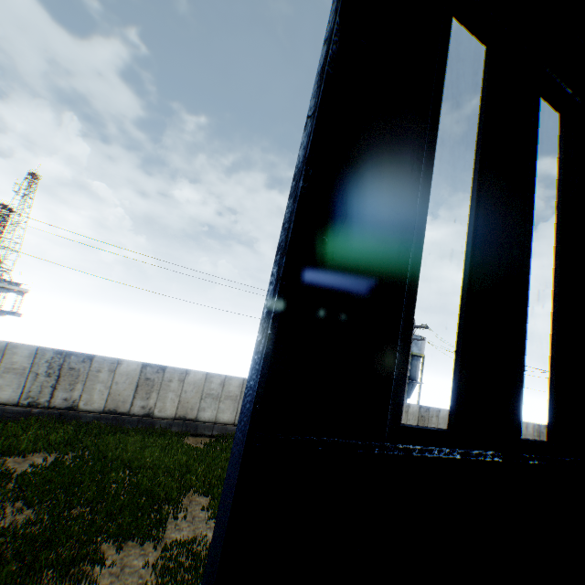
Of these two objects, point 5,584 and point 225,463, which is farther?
point 225,463

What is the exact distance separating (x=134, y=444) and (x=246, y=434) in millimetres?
15300

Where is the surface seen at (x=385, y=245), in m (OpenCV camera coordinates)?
(0.73, -0.37, 2.32)

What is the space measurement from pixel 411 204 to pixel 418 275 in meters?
0.61

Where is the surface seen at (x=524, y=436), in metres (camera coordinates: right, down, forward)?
(24.52, 15.23, 30.95)

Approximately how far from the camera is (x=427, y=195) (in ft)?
8.39

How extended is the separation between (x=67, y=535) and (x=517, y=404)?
1100 cm

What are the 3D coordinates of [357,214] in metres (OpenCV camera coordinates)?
(0.50, -0.60, 2.23)

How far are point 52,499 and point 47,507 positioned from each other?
69cm

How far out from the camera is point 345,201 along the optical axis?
7.19 feet

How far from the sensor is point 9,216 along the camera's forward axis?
72625 millimetres

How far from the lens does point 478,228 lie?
282 cm

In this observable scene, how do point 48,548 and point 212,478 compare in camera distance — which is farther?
point 212,478

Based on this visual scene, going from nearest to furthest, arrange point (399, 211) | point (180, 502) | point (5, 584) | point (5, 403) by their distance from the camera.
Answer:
1. point (399, 211)
2. point (5, 584)
3. point (180, 502)
4. point (5, 403)

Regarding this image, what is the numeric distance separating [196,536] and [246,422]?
10.3m

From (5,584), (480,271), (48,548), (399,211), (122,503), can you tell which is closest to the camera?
(399,211)

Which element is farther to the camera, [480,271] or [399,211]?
[480,271]

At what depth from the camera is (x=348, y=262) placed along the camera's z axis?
2154mm

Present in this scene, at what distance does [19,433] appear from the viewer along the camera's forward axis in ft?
42.2

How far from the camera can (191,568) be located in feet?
25.4

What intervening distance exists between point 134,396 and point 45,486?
6.66 m

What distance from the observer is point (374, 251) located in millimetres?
2266

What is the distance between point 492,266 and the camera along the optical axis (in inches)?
113
